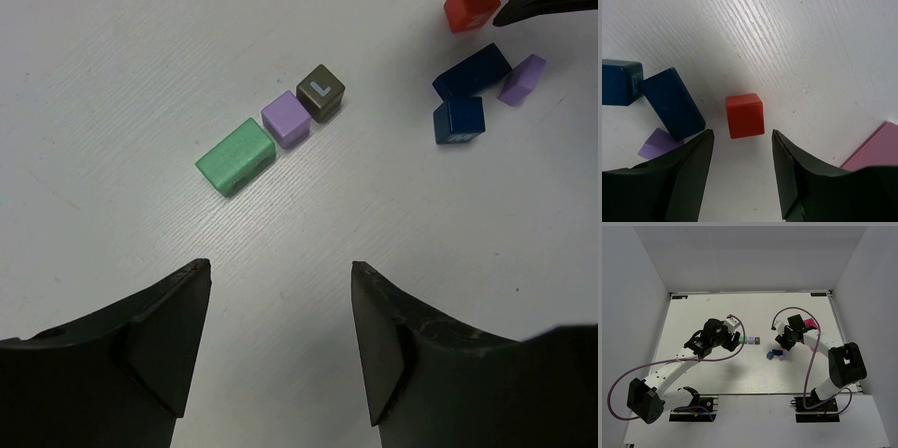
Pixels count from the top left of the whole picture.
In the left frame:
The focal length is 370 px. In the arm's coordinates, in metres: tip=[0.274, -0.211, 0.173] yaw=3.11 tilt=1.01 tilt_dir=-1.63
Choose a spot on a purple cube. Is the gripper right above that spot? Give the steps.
Purple cube: pixel (285, 119)
Going straight down, the gripper lands at: (280, 270)
Offset right in the picture ≈ 0.004 m
Offset up in the picture ≈ 0.119 m
Picture right, in the arm's axes = (cos(yaw), sin(yaw)) = (cos(3.11), sin(3.11)) = (-1.000, 0.032)
Picture up, in the arm's axes = (-sin(yaw), cos(yaw)) = (-0.032, -1.000)
Move = offset right × picture right + offset up × picture up = 0.004 × (-1.000, 0.032) + 0.119 × (-0.032, -1.000) = (-0.008, -0.119) m
Target = tip + move = (0.274, -0.211) + (-0.008, -0.119) = (0.266, -0.330) m
Distance to move = √((-0.008)² + (-0.119)²) = 0.119 m
Lined up (within 0.02 m)? 0.119 ≥ 0.02, so no
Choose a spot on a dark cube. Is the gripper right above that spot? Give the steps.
Dark cube: pixel (322, 93)
Going straight down, the gripper lands at: (280, 270)
Offset right in the picture ≈ 0.033 m
Offset up in the picture ≈ 0.140 m
Picture right, in the arm's axes = (cos(yaw), sin(yaw)) = (cos(3.11), sin(3.11)) = (-1.000, 0.032)
Picture up, in the arm's axes = (-sin(yaw), cos(yaw)) = (-0.032, -1.000)
Move = offset right × picture right + offset up × picture up = 0.033 × (-1.000, 0.032) + 0.140 × (-0.032, -1.000) = (-0.037, -0.139) m
Target = tip + move = (0.274, -0.211) + (-0.037, -0.139) = (0.237, -0.350) m
Distance to move = √((-0.037)² + (-0.139)²) = 0.144 m
Lined up (within 0.02 m)? 0.144 ≥ 0.02, so no
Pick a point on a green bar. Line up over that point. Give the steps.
Green bar: pixel (237, 156)
Going straight down, the gripper lands at: (280, 270)
Offset right in the picture ≈ -0.034 m
Offset up in the picture ≈ 0.089 m
Picture right, in the arm's axes = (cos(yaw), sin(yaw)) = (cos(3.11), sin(3.11)) = (-1.000, 0.032)
Picture up, in the arm's axes = (-sin(yaw), cos(yaw)) = (-0.032, -1.000)
Move = offset right × picture right + offset up × picture up = -0.034 × (-1.000, 0.032) + 0.089 × (-0.032, -1.000) = (0.031, -0.090) m
Target = tip + move = (0.274, -0.211) + (0.031, -0.090) = (0.305, -0.301) m
Distance to move = √(0.031² + (-0.090)²) = 0.095 m
Lined up before the move (within 0.02 m)? 0.095 ≥ 0.02, so no
